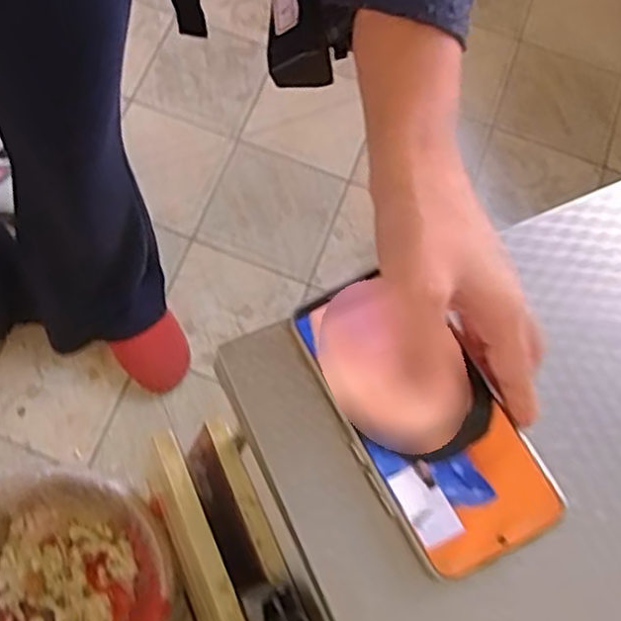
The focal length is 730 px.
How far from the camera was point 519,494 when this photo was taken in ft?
1.235

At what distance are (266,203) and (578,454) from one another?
0.899 m

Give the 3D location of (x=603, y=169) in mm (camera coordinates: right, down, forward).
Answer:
(503, -250, 1346)

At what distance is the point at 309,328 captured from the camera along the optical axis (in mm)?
395

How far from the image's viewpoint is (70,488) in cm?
85.7

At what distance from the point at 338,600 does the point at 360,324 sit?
136 millimetres

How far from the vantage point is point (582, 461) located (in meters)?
0.413

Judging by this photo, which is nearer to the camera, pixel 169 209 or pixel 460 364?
pixel 460 364

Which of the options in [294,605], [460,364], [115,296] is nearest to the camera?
[460,364]

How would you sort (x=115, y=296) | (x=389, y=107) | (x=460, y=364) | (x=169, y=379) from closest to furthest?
1. (x=389, y=107)
2. (x=460, y=364)
3. (x=115, y=296)
4. (x=169, y=379)

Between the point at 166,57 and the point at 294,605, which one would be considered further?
the point at 166,57

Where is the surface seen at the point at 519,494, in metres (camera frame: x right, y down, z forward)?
(0.099, 0.089, 0.376)

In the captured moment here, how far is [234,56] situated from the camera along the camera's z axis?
4.333ft

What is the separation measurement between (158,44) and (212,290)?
478 mm

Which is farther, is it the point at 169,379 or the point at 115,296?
the point at 169,379

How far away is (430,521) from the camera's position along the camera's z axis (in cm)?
37.1

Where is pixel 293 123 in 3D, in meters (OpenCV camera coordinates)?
(-0.035, -0.335, 1.291)

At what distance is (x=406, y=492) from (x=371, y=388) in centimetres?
5.4

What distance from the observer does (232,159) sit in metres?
1.266

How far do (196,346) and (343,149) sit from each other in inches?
16.96

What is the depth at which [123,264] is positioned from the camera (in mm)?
935

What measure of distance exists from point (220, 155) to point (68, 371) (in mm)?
455

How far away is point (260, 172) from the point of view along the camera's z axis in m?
1.263
